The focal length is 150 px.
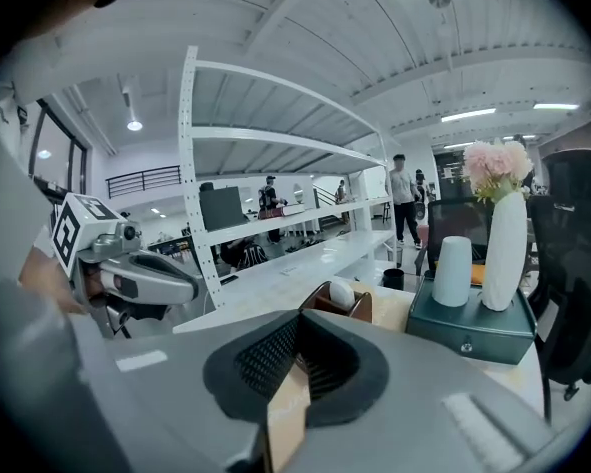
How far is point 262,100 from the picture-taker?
0.82 meters

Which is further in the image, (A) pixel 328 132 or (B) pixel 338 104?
(A) pixel 328 132

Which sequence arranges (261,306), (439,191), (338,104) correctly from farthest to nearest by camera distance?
(439,191) → (338,104) → (261,306)

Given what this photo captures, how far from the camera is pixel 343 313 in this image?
23.9 cm

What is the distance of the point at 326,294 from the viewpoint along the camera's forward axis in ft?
1.01

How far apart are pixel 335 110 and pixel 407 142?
4472 millimetres

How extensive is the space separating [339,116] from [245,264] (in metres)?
2.19

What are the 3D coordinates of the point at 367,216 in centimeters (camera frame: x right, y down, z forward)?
(105.7, -29.5, 207.4)

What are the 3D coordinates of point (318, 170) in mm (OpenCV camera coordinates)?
(239, -698, 1506)

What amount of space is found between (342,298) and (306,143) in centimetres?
84.7

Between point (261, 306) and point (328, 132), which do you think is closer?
point (261, 306)

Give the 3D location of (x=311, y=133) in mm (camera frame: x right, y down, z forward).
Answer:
(167, -1129, 1459)

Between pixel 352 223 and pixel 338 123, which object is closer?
pixel 338 123

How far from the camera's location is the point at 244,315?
44.3cm

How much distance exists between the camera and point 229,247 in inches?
85.75

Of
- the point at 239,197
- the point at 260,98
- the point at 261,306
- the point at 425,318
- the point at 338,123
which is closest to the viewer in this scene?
the point at 425,318

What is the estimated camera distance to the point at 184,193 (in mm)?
460

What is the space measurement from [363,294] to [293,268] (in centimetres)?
81.7

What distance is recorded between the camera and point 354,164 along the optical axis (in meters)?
1.40

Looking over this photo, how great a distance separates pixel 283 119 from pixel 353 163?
786 mm

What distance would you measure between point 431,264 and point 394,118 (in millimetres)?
3686

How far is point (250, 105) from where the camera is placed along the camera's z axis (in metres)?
0.85

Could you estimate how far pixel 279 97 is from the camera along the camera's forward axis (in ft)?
2.69
